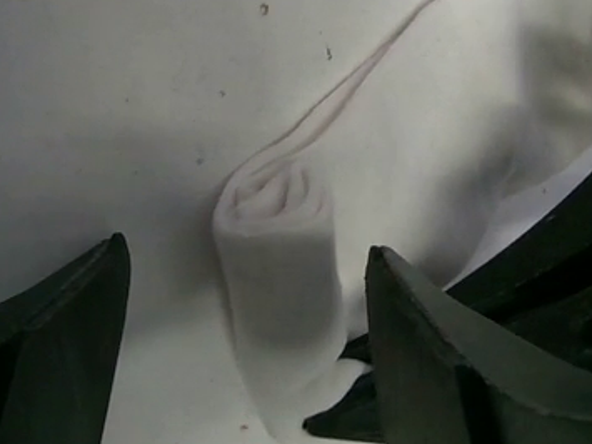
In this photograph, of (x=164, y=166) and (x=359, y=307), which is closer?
(x=164, y=166)

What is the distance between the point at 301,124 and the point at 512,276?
0.233 ft

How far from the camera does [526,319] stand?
0.174 metres

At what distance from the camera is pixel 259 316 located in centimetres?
17.7

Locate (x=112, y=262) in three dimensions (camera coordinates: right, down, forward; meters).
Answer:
(-0.037, 0.008, 0.132)

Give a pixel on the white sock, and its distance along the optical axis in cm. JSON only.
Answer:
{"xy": [476, 126], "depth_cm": 22.7}

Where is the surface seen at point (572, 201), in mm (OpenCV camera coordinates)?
(75, -6, 180)

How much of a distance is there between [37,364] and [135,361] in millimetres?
80

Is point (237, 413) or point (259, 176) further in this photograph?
point (237, 413)

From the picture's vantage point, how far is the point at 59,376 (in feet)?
0.336

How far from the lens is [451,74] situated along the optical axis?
209 millimetres

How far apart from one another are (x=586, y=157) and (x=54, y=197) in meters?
0.231

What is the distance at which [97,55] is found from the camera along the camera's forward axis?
134 mm

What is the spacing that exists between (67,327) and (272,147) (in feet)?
0.276

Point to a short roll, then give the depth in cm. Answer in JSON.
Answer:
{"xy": [279, 276], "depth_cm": 17.1}

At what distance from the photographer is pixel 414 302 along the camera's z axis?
10.8 cm

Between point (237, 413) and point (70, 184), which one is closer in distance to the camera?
point (70, 184)

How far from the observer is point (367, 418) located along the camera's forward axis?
18.7 cm

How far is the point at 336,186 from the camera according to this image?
19.1cm
